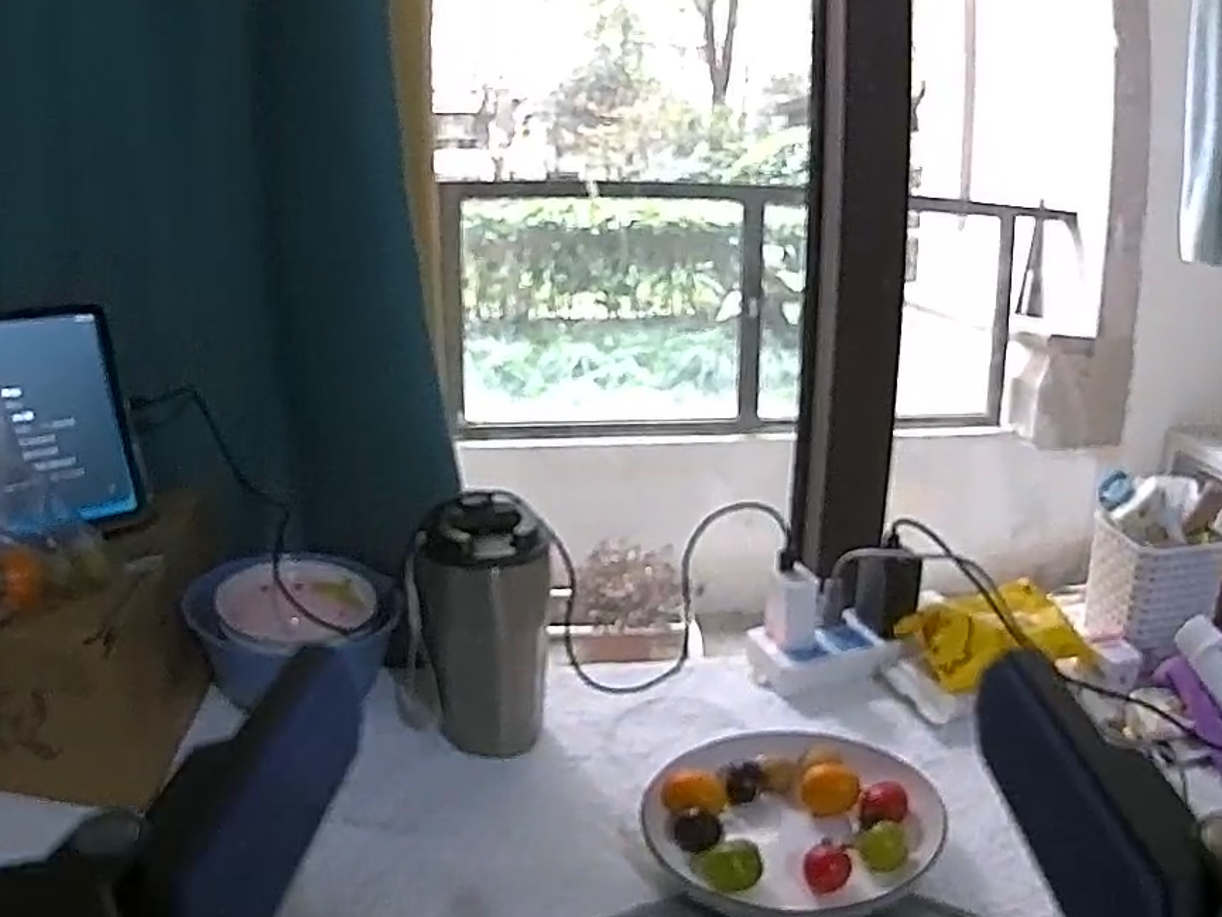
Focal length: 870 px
<question>If the photo were rotated 180 degrees, which side would the white bowl at pixel (x=796, y=909) end up on, left or right?</question>
<answer>left</answer>
<question>Scanning the image from right to left, is the steel flask passed before the green apple?</question>
<answer>no</answer>
<question>Which side of the green apple, right or left from the camera's view, can a gripper come in from sideways with no risk of bumping the steel flask?</question>
<answer>right</answer>
